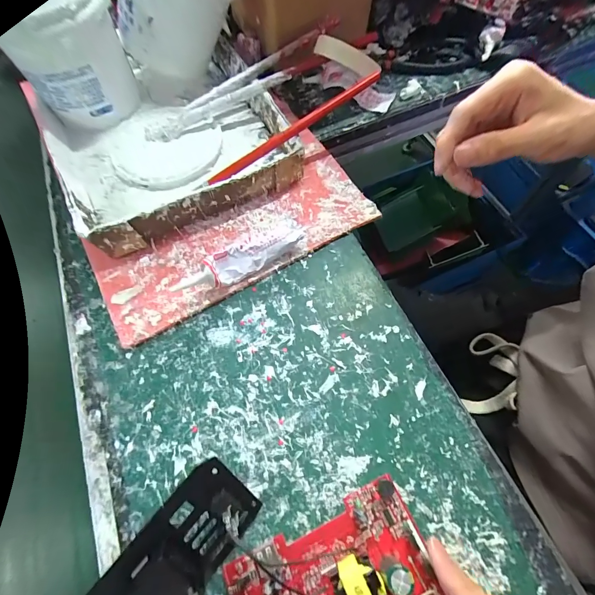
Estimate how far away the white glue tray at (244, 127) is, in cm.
36.5
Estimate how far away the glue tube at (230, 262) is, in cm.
29.9
